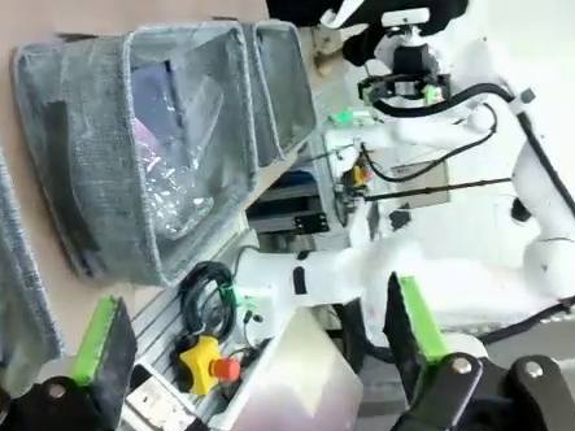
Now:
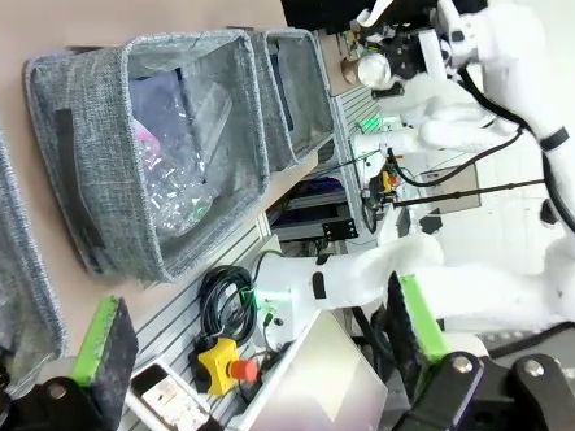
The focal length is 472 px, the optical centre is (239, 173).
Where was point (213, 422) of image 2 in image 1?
[199, 423]
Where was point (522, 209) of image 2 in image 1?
[491, 205]
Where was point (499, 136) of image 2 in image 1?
[472, 134]
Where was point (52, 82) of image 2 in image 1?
[43, 71]
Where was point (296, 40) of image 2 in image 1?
[280, 33]
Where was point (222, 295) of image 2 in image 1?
[203, 292]
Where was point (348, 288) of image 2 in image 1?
[329, 284]
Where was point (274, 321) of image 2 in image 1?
[254, 317]
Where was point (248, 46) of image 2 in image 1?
[241, 38]
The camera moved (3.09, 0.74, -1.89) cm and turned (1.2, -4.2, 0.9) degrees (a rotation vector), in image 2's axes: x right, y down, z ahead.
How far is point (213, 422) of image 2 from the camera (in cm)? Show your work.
Same point in image 1: (199, 423)
Lens distortion: too large to triangulate
Depth by eye ≈ 62.8 cm
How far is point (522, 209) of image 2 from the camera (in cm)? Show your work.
Same point in image 1: (491, 205)
Lens distortion: too large to triangulate
Depth by eye ≈ 304.8 cm
